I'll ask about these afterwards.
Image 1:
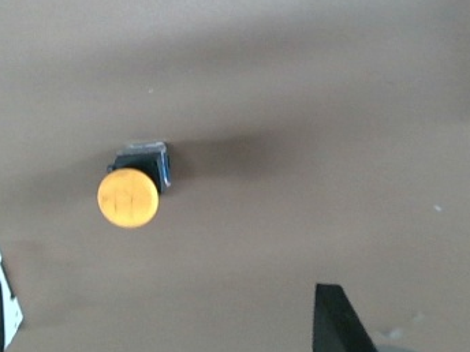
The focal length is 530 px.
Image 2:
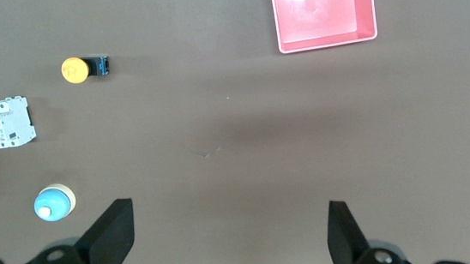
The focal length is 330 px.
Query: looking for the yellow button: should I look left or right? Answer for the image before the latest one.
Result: Left.
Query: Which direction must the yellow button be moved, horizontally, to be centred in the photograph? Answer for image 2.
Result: Right.
